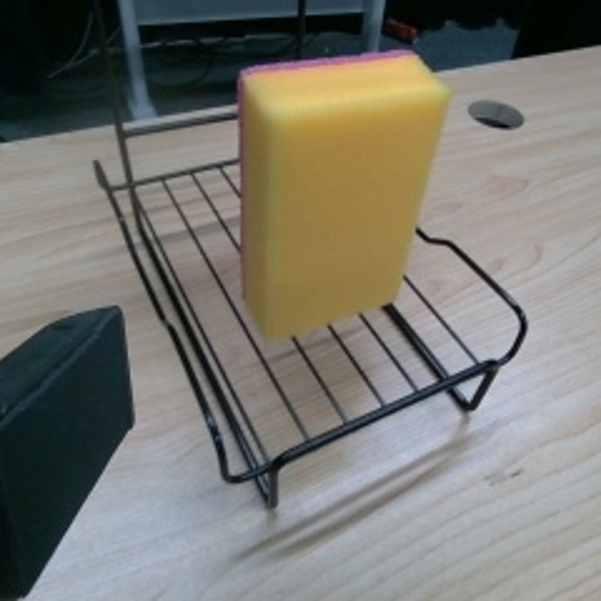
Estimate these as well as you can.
> What depth would a depth sensor at the camera report for the thick yellow sponge?
Roughly 17.4 cm.
> What width must the gripper clear to close on the thick yellow sponge?
Roughly 6.9 cm.
